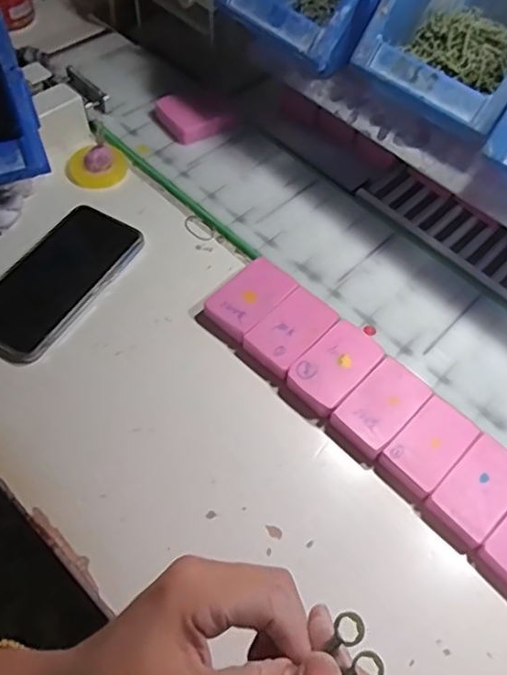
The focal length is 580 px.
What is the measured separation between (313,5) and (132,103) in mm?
203

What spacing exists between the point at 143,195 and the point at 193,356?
0.577 feet

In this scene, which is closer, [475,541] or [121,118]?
[475,541]

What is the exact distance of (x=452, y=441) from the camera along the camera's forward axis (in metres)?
0.41

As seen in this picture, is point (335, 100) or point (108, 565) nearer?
point (108, 565)

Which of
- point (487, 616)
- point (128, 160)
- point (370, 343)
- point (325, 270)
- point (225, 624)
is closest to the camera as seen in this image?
point (225, 624)

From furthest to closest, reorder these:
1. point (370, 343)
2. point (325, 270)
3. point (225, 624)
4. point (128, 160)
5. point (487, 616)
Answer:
point (128, 160)
point (325, 270)
point (370, 343)
point (487, 616)
point (225, 624)

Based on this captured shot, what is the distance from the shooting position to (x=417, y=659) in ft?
1.16

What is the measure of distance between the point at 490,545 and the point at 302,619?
0.17m

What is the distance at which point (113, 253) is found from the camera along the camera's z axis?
0.49 meters

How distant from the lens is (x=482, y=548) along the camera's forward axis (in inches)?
14.74

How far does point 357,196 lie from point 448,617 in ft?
1.22

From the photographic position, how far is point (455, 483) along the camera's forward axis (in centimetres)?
39.3

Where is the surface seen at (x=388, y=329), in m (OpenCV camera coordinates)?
(0.111, -0.006, 0.469)

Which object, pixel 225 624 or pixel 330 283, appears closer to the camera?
pixel 225 624

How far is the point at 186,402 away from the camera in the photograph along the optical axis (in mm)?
443

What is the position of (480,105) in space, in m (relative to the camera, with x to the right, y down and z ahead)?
(0.161, -0.164, 0.398)

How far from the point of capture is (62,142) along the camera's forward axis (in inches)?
22.09

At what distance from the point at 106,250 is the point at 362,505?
0.950 ft

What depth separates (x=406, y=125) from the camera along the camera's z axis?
45.4 centimetres

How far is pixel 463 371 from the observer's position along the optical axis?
0.45 m

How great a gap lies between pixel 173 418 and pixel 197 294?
110 mm

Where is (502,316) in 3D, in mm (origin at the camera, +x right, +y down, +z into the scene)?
(215, -18, 485)
